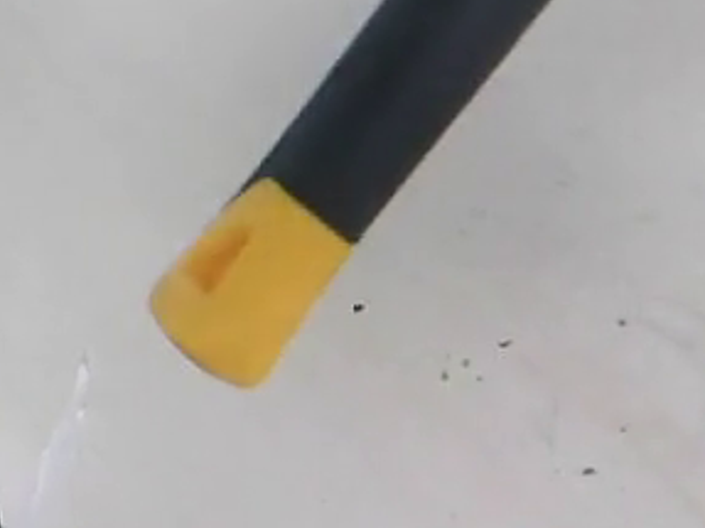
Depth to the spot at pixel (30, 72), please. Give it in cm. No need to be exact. 56 centimeters
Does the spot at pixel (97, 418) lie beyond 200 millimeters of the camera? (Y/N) Y
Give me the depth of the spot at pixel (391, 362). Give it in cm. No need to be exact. 32 centimeters
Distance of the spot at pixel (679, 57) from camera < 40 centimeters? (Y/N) Y
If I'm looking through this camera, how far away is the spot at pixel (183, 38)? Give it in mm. 452 millimeters
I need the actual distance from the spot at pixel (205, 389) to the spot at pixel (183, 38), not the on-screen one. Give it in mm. 145 millimeters
